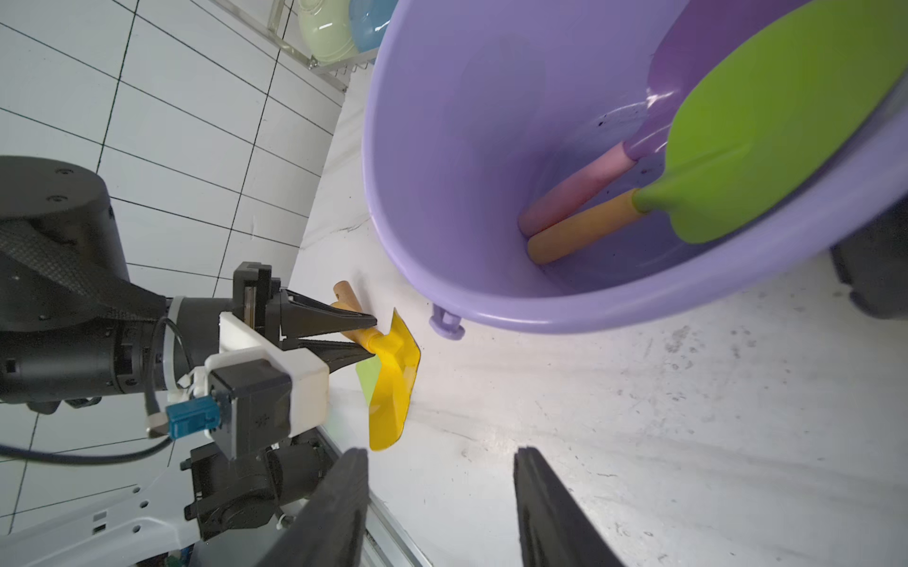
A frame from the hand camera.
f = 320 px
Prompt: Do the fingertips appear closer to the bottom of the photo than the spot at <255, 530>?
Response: no

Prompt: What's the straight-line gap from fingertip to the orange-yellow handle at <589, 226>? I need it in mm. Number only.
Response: 181

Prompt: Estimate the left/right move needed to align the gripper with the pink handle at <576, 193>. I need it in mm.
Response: 98 to the right

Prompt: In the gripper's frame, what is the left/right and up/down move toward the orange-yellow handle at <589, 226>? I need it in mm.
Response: 99 to the right, then 23 up

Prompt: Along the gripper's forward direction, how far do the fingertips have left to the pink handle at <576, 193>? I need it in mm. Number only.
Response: 179

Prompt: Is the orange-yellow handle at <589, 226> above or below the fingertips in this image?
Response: above

